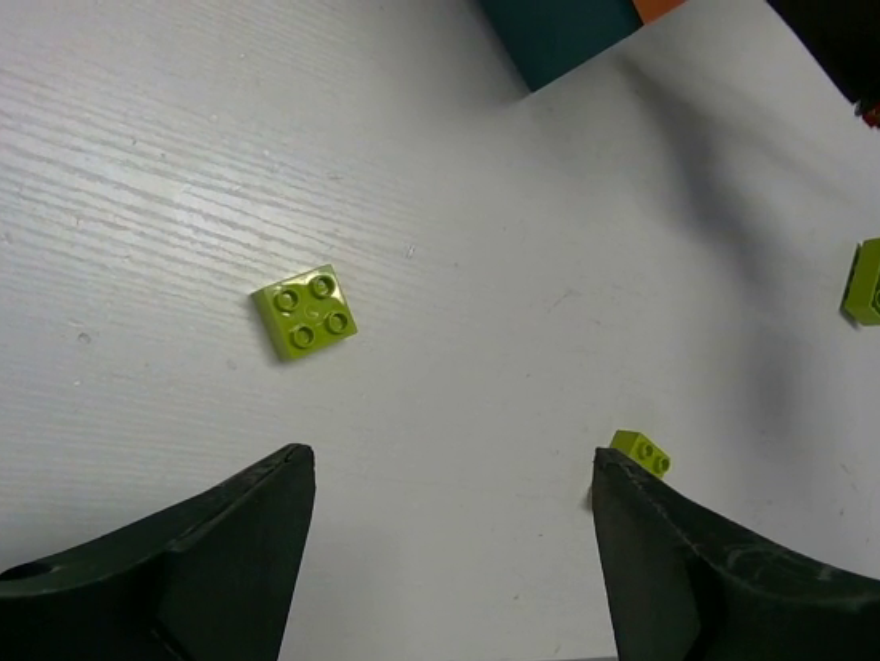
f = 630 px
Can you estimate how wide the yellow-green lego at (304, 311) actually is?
The width of the yellow-green lego at (304, 311) is 3.4cm.
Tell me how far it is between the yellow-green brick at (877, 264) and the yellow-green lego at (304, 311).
From the yellow-green brick at (877, 264) to the yellow-green lego at (304, 311) it is 46.0cm.
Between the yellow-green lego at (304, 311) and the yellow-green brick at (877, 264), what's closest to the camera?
Between the yellow-green lego at (304, 311) and the yellow-green brick at (877, 264), the one more in the foreground is the yellow-green lego.
